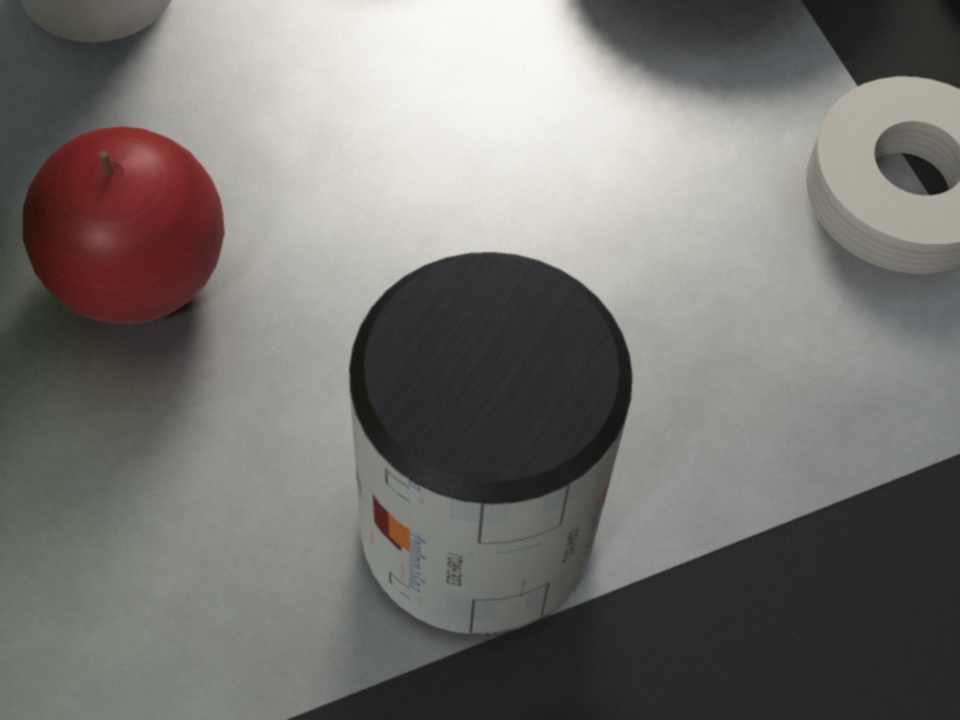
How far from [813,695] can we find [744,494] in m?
0.068

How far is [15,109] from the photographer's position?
0.582m

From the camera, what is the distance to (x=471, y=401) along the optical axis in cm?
40.8

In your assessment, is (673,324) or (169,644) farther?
(673,324)

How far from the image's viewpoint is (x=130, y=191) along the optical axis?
49.6cm

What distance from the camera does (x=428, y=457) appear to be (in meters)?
0.400

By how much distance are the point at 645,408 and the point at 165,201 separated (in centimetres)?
17.0

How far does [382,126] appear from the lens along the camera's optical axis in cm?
58.4

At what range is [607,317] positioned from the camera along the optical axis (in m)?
0.423

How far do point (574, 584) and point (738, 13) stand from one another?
247 millimetres

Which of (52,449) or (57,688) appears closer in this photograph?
(57,688)

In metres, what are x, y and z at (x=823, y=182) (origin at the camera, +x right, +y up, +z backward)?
(0.120, 0.062, -0.558)

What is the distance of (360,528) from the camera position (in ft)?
1.623

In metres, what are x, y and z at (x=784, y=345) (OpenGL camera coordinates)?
(0.104, 0.005, -0.546)

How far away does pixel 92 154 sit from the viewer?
19.79 inches

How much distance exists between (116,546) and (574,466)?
6.84 inches
